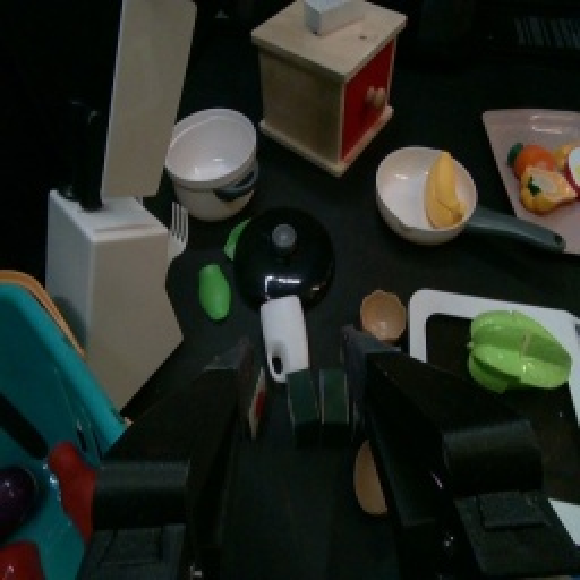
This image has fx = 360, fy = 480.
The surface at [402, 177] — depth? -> 48.3 cm
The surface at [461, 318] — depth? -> 38.6 cm
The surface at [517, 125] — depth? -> 53.9 cm
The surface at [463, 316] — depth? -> 38.5 cm
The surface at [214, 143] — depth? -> 49.2 cm
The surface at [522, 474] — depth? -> 6.2 cm
